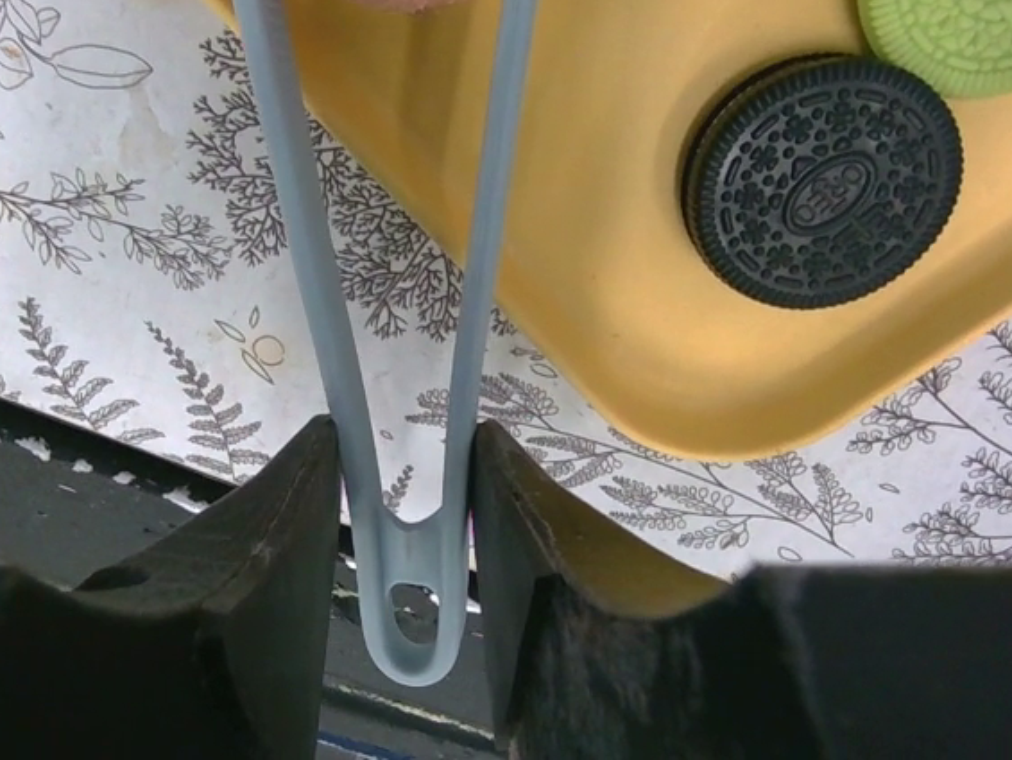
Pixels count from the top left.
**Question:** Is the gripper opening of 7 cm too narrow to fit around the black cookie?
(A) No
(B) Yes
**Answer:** A

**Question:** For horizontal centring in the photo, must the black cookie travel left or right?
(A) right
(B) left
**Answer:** B

